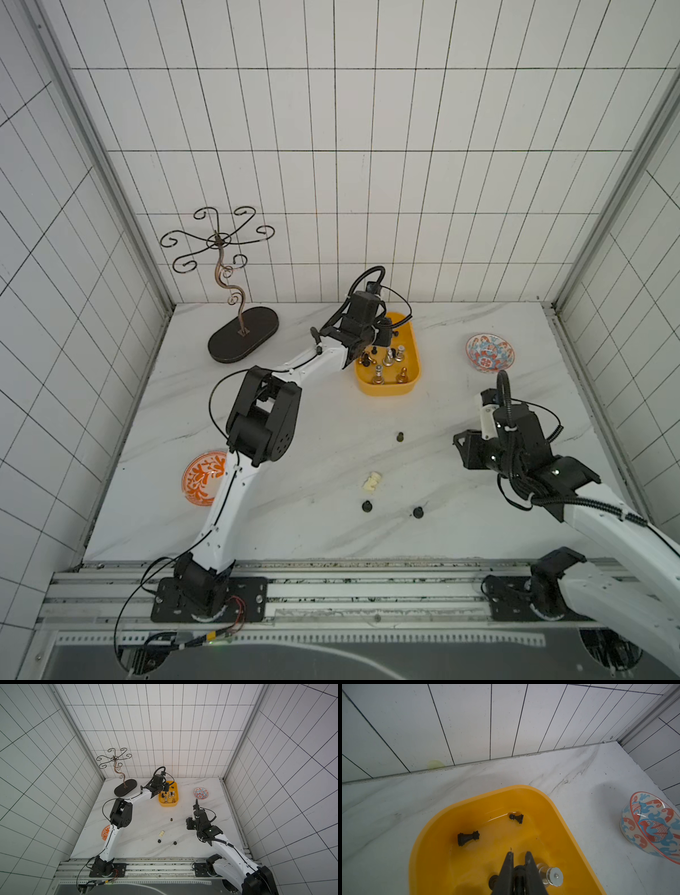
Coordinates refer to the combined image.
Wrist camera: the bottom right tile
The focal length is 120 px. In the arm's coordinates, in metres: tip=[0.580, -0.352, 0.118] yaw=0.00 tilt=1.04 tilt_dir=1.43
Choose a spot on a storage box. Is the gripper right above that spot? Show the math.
Storage box: pixel (550, 803)
Going straight down, the gripper lands at: (501, 862)
Error right in the picture ≈ 0.054 m
Error up in the picture ≈ 0.063 m
Picture right, in the arm's axes = (cos(yaw), sin(yaw)) = (cos(0.00), sin(0.00)) = (1.000, 0.000)
Picture up, in the arm's axes = (-sin(yaw), cos(yaw)) = (0.000, 1.000)
Move = error right * picture right + error up * picture up = 0.054 * (1.000, 0.000) + 0.063 * (0.000, 1.000) = (0.054, 0.063) m
Goal = tip + move = (0.580, -0.352) + (0.054, 0.063) = (0.634, -0.289) m
Length of the move = sqrt(0.054^2 + 0.063^2) = 0.083 m
Lined up (within 0.02 m)? 0.083 >= 0.02, so no
